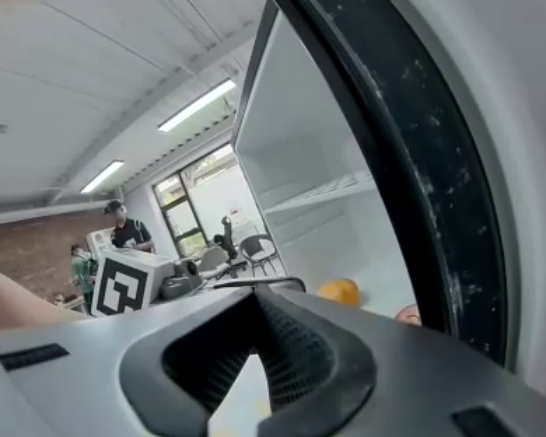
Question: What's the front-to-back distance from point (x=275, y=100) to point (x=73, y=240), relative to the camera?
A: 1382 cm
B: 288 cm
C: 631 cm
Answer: B

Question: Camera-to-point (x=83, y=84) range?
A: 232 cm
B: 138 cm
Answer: B

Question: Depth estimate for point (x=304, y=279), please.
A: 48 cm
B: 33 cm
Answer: A

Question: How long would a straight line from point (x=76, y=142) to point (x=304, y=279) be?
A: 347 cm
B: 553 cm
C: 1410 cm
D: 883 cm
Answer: A

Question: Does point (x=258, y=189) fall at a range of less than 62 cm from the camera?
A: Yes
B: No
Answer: A

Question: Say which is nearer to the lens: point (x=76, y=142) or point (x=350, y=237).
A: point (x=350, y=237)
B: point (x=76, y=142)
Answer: A

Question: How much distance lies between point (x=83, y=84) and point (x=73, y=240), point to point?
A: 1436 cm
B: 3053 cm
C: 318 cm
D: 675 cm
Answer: C

